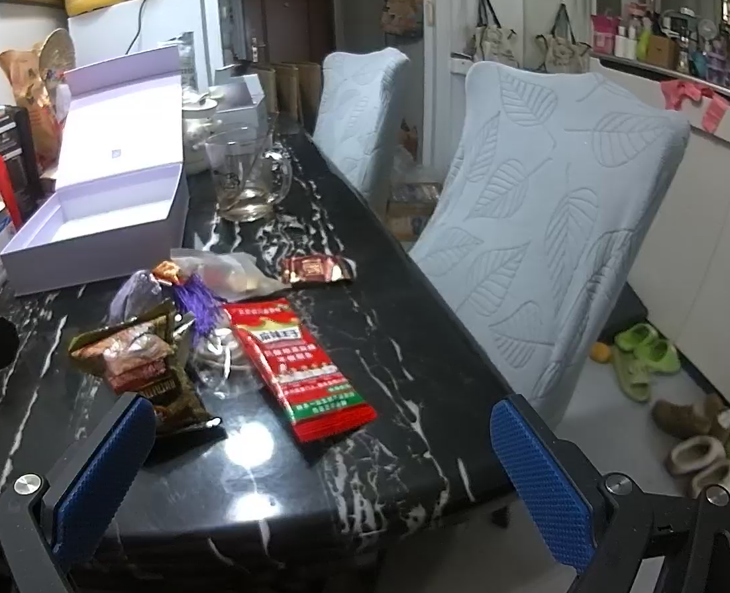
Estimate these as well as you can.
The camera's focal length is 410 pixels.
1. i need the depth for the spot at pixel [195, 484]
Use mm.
~208 millimetres
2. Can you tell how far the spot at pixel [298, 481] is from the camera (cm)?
~21.7 centimetres
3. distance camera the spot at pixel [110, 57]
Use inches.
~36.7 inches
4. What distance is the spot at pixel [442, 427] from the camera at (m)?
~0.253 metres
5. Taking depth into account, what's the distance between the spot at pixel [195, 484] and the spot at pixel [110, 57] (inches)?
~51.8 inches
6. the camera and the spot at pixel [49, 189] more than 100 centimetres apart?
no
